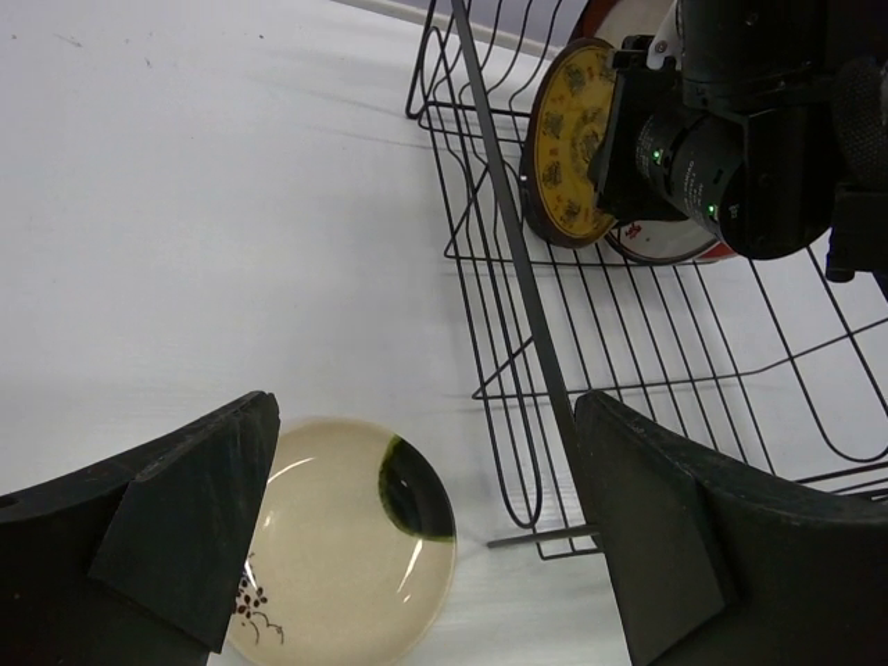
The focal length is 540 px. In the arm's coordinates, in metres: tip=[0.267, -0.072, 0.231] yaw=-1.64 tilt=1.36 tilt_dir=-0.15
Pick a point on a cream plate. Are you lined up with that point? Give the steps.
Cream plate: pixel (353, 551)
Spot straight below the gripper: (327, 518)
Error right in the picture ~ 0.017 m
Error up in the picture ~ -0.019 m
Picture right, in the arm's axes = (cos(yaw), sin(yaw)) = (cos(-1.64), sin(-1.64)) = (-0.069, -0.998)
Picture up, in the arm's axes = (-sin(yaw), cos(yaw)) = (0.998, -0.069)
Move = error right * picture right + error up * picture up = 0.017 * (-0.069, -0.998) + (-0.019) * (0.998, -0.069) = (-0.020, -0.016) m
Target = tip + move = (0.267, -0.072) + (-0.020, -0.016) = (0.247, -0.088) m
Distance to move = sqrt((-0.020)**2 + (-0.016)**2) = 0.026 m
Lined up (within 0.02 m)? 0.026 >= 0.02, so no
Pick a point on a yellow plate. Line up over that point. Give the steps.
Yellow plate: pixel (572, 104)
Spot straight below the gripper: (327, 518)
Error right in the picture ~ 0.151 m
Error up in the picture ~ 0.303 m
Picture right, in the arm's axes = (cos(yaw), sin(yaw)) = (cos(-1.64), sin(-1.64)) = (-0.069, -0.998)
Picture up, in the arm's axes = (-sin(yaw), cos(yaw)) = (0.998, -0.069)
Move = error right * picture right + error up * picture up = 0.151 * (-0.069, -0.998) + 0.303 * (0.998, -0.069) = (0.292, -0.172) m
Target = tip + move = (0.267, -0.072) + (0.292, -0.172) = (0.559, -0.244) m
Distance to move = sqrt(0.292**2 + (-0.172)**2) = 0.339 m
Lined up already (within 0.02 m)? 0.339 >= 0.02, so no
